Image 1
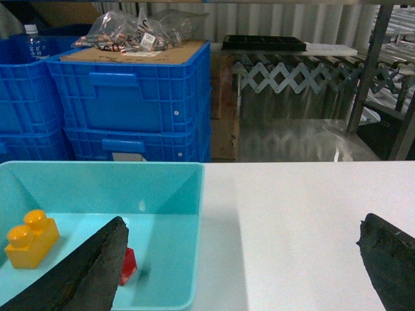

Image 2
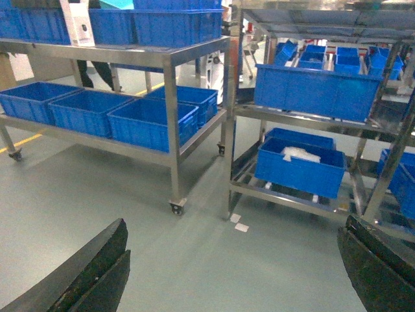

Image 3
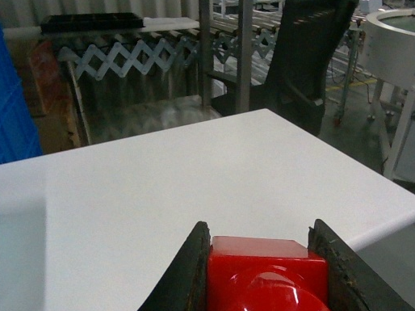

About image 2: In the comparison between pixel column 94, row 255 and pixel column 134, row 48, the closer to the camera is pixel column 94, row 255.
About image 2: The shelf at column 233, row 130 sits 1.215 m from the camera.
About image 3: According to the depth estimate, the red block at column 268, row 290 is 0.069 m from the camera.
